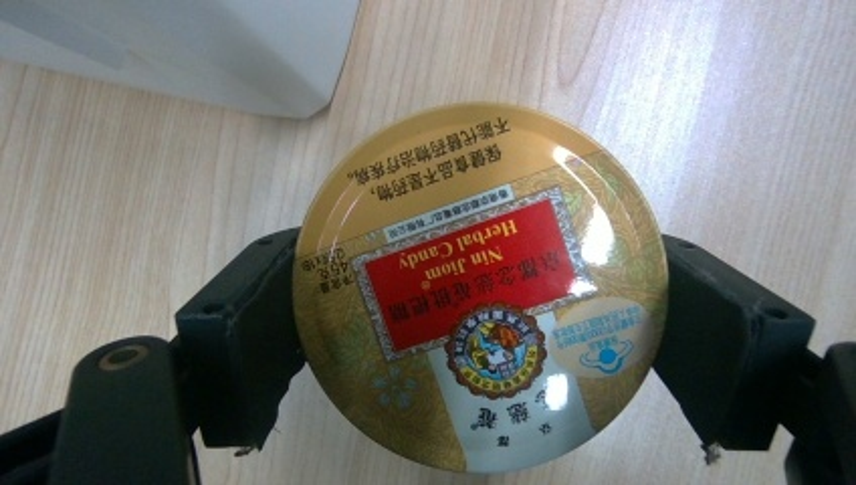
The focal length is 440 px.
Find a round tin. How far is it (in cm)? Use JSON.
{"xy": [479, 271], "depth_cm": 7.8}
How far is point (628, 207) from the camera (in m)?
0.077
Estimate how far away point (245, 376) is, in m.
0.068
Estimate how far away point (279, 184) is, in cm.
17.0
